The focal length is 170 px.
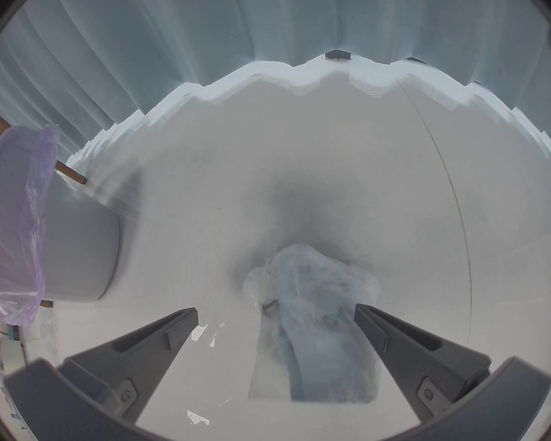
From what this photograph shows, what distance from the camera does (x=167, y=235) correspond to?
19.4 centimetres

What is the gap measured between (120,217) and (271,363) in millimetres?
325

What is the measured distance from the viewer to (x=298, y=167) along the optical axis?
18.3cm

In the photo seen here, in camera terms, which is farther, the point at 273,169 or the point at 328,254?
the point at 273,169

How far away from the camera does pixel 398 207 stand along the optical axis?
14.1 cm

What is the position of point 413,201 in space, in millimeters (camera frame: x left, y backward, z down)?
(-135, -139, -20)

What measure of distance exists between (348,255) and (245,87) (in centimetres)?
35.0

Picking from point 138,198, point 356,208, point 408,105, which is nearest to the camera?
point 356,208

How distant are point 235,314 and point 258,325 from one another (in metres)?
0.024

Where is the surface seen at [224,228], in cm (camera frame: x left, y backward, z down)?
(5.4, -17.6, 0.8)

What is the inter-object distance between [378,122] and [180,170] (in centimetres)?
28.3

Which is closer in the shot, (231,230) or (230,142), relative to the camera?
(231,230)

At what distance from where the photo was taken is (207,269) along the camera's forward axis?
0.537 ft

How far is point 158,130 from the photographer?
0.315m

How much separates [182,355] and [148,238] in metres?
0.156

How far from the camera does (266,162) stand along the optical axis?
0.196m

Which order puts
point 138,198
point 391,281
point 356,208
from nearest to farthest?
point 391,281
point 356,208
point 138,198

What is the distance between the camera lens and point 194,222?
0.622 ft

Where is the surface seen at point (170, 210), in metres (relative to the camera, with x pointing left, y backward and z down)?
(0.140, -0.208, -0.015)

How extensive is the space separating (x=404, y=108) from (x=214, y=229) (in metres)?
0.306

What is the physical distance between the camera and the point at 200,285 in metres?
0.159

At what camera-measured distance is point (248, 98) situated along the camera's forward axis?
0.877 feet

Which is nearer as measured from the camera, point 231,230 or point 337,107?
point 231,230
